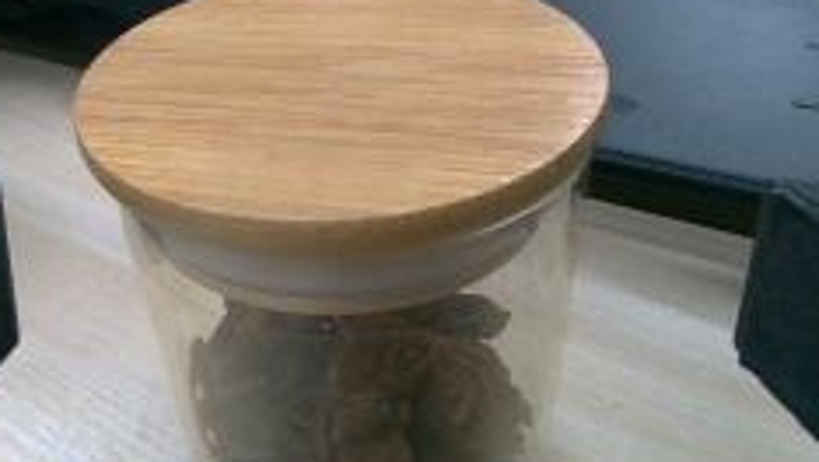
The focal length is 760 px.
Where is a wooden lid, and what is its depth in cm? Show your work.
Location: (341, 113)
Edge pixels: (75, 115), (600, 115)
Size in pixels = 600 − 75 = 525 px
True size ≈ 6.2 cm
Distance from the camera = focal length × true size ÷ size in pixels = 760 × 6.2 ÷ 525 = 9.0 cm
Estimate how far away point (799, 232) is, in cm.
8.2
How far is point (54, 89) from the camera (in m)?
0.28
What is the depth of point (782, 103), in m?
0.21
